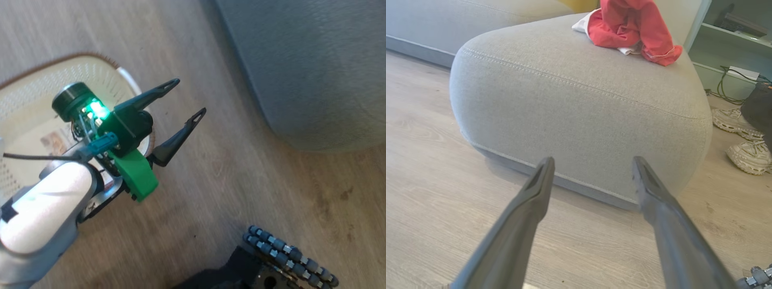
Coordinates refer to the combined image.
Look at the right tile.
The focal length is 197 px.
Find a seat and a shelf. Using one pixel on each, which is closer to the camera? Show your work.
Seat: at (584, 100), depth ≈ 36.6 cm
Shelf: at (747, 42), depth ≈ 144.9 cm
Comparison: 36.6 < 144.9
Closer to the camera: seat
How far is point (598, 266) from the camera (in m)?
0.445
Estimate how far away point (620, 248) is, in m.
0.487
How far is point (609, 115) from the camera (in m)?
0.364
